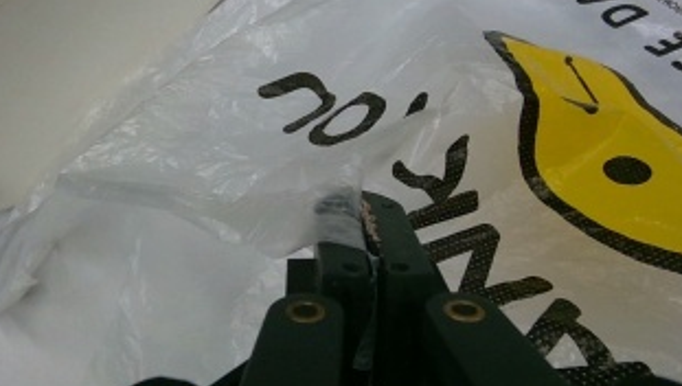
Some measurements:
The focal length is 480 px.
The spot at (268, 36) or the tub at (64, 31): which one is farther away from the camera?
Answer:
the spot at (268, 36)
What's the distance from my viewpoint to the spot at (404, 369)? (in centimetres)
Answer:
Somewhere near 8 cm.
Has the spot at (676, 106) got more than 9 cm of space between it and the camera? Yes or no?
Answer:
yes
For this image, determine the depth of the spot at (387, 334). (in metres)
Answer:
It's 0.08 m away.
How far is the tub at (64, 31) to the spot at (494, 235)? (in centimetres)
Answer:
approx 20 cm
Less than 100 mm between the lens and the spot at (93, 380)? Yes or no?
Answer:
no
